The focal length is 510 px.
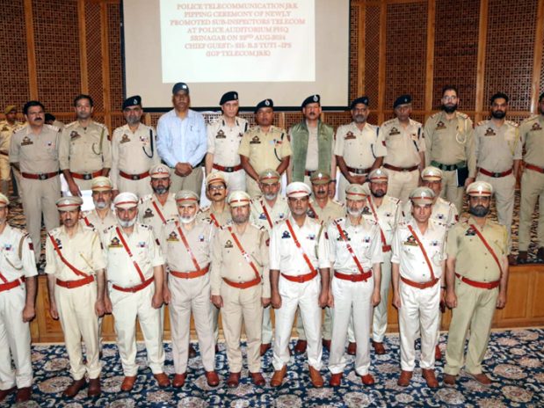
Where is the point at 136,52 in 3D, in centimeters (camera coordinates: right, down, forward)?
(-244, -273, 922)

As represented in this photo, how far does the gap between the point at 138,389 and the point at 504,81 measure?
9.14m

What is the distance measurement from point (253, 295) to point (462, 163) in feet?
10.6

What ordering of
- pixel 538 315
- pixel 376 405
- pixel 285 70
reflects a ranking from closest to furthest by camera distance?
pixel 376 405 → pixel 538 315 → pixel 285 70

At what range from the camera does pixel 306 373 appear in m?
4.89

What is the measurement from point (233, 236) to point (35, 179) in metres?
2.90

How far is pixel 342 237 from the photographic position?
179 inches

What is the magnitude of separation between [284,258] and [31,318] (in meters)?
2.21

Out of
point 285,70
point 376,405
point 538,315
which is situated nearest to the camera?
point 376,405

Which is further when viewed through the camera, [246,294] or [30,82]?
[30,82]

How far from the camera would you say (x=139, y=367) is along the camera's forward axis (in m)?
5.01

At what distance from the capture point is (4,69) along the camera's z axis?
1040 cm

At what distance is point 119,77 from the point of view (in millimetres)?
10624

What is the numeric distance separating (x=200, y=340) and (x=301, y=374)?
1019 mm

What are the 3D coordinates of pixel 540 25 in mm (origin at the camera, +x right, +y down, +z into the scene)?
(5148, -3419, 9962)

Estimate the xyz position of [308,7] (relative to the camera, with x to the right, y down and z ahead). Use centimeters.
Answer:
(63, -344, 901)

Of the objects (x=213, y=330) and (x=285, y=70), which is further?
(x=285, y=70)

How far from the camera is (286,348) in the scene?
15.3ft

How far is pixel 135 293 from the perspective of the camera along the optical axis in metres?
4.48

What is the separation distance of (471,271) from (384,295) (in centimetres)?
101

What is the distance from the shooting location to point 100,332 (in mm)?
5305

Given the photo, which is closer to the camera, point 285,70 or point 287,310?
point 287,310

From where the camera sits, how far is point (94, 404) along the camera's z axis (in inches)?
172
